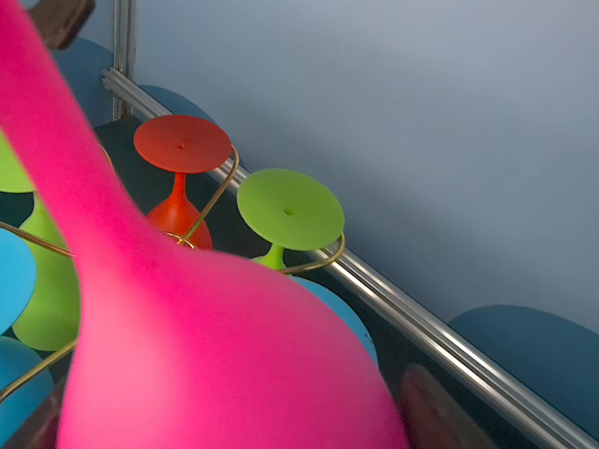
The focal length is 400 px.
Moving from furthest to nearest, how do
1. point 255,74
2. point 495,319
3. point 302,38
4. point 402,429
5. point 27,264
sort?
point 255,74, point 495,319, point 302,38, point 27,264, point 402,429

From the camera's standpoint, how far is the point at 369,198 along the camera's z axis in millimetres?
636

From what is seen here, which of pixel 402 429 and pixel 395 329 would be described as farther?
pixel 395 329

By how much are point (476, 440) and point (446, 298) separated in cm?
58.9

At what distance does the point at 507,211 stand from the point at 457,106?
0.132m

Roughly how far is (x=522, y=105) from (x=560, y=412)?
0.361 meters

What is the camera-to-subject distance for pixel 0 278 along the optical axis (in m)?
0.187

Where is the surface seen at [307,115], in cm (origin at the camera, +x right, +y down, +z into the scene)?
(1.0, -16.3, 63.1)

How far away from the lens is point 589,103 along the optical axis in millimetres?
442

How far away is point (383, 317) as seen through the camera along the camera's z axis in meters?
0.676

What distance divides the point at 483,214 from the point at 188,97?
542mm

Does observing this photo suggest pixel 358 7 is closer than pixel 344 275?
Yes

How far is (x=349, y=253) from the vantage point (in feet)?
2.186

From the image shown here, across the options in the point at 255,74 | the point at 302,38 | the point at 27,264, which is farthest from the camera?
the point at 255,74

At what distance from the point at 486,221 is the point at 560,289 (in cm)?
10.1

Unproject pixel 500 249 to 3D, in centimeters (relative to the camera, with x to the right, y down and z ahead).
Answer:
(24.2, 2.3, 56.2)

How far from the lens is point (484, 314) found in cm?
61.9

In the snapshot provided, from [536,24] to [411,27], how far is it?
0.407 ft

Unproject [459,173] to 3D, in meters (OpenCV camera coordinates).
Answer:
(0.195, -0.065, 0.546)

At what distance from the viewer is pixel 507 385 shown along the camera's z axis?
1.961 ft

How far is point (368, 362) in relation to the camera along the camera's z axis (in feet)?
0.289

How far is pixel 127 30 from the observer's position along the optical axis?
2.492 ft

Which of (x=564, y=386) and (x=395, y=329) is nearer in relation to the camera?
(x=564, y=386)
